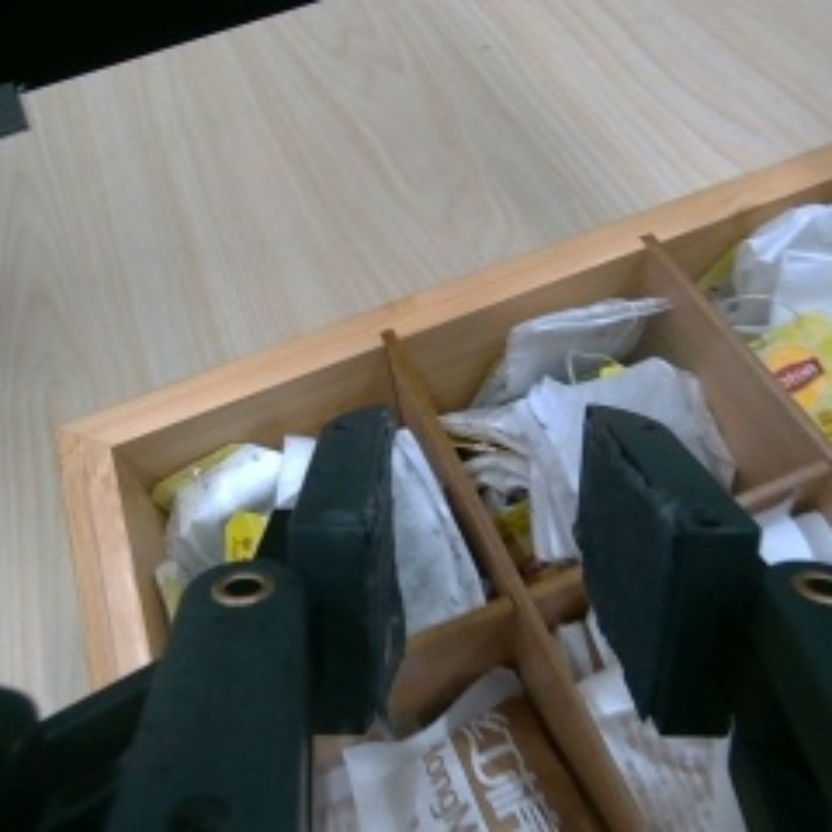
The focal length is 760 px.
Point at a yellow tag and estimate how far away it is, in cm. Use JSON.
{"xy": [802, 351], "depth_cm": 17.6}
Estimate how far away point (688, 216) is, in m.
0.19
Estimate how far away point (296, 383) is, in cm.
17.5
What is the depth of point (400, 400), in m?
0.18
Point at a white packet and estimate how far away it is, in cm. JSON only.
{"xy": [594, 331], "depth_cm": 17.9}
